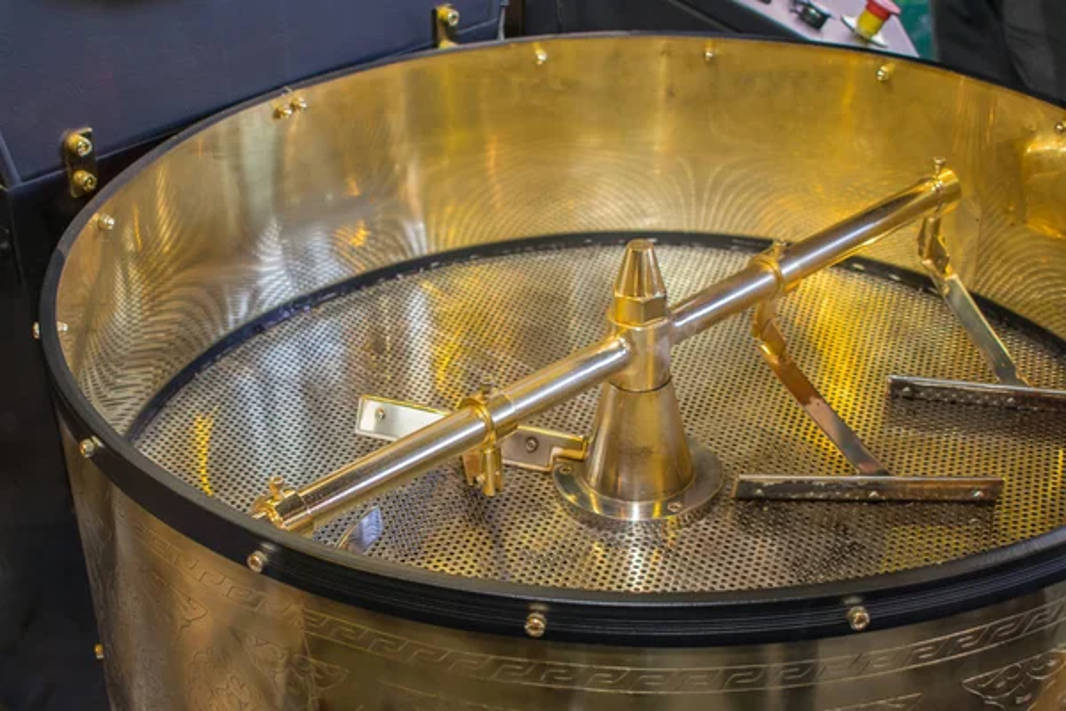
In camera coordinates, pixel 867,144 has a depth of 1.48 m.
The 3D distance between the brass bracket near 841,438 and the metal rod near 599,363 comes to 0.21 m.
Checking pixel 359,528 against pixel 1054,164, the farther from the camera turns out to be pixel 1054,164.
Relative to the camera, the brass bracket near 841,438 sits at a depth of 1.26 m.
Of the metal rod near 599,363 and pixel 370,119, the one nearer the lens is the metal rod near 599,363.
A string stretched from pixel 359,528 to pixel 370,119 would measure 0.36 m.
